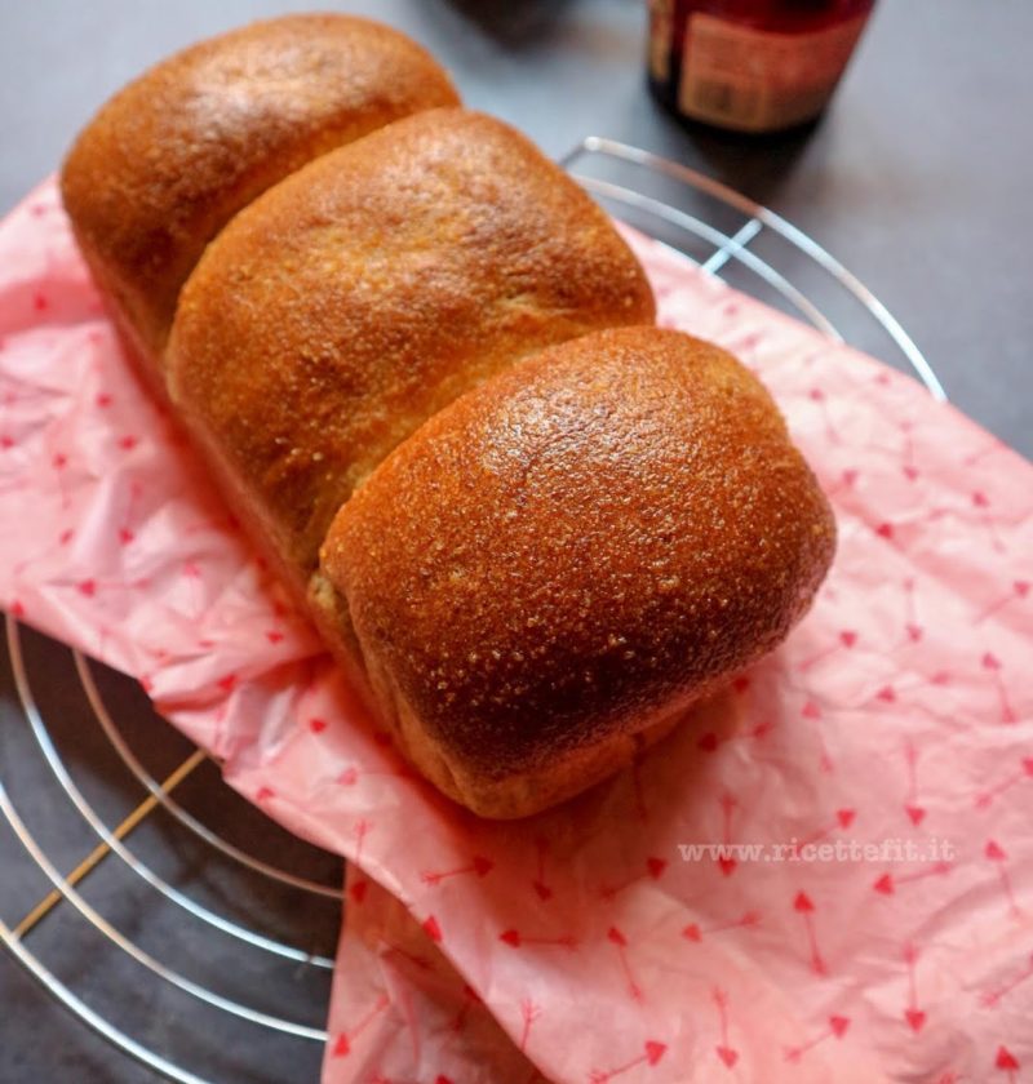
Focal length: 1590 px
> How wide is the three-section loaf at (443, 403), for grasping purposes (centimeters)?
I'd estimate 11.1 centimeters.
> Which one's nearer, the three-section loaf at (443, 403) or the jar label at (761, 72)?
That would be the three-section loaf.
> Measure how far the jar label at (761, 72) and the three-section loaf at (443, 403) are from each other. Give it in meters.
Roughly 0.200 meters in a straight line.
